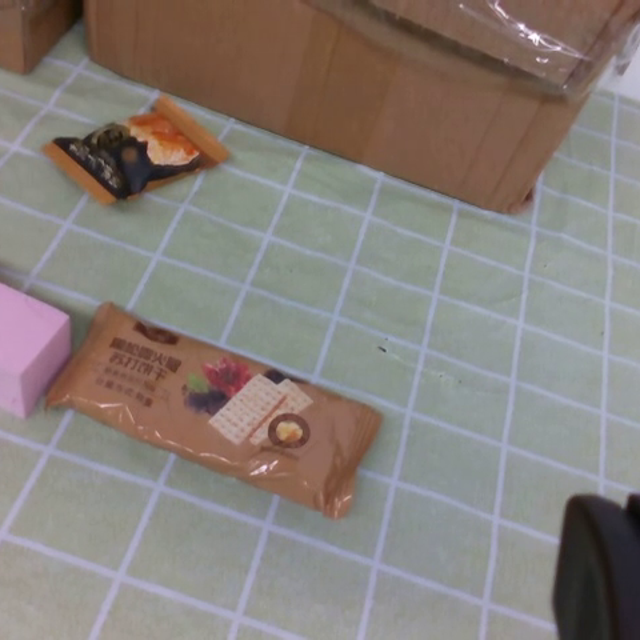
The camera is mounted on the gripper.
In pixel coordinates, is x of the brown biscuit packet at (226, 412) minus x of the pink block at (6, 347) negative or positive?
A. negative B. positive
B
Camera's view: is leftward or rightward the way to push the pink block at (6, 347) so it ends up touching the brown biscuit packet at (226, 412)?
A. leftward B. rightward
B
